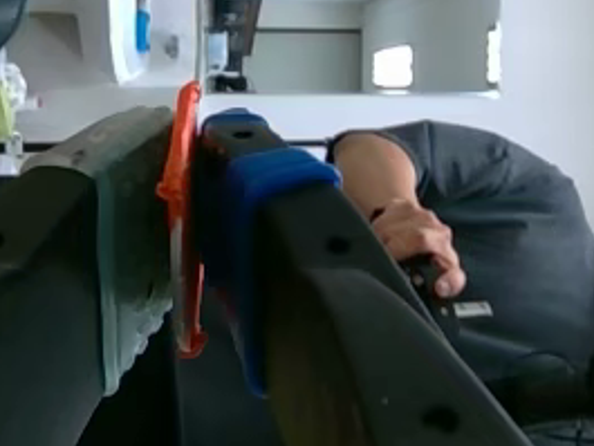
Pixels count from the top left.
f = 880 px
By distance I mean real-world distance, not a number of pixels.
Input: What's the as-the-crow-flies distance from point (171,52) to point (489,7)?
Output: 1.01m
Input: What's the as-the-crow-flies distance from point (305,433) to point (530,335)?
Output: 1.12m
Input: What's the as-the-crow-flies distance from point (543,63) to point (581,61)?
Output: 0.12m
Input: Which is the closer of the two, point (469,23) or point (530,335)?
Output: point (530,335)
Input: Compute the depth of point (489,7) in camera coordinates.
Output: 2.73m
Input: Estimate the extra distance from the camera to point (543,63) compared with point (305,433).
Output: 2.63m
